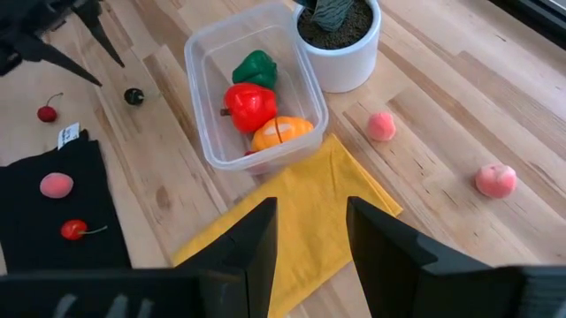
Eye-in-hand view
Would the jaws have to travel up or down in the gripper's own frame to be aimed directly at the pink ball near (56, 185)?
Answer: down
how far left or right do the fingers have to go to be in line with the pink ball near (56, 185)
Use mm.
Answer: 313 millimeters left
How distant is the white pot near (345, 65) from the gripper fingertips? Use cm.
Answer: 23.4 centimeters
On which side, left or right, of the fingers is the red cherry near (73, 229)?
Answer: left
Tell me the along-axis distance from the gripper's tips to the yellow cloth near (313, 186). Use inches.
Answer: 7.4 inches
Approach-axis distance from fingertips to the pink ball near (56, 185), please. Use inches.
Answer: 9.3 inches
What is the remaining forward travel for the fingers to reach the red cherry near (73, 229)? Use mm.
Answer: 198 millimeters
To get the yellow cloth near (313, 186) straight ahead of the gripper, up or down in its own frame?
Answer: down
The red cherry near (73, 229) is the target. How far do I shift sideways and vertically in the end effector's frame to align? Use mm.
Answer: 274 millimeters left; 146 millimeters down
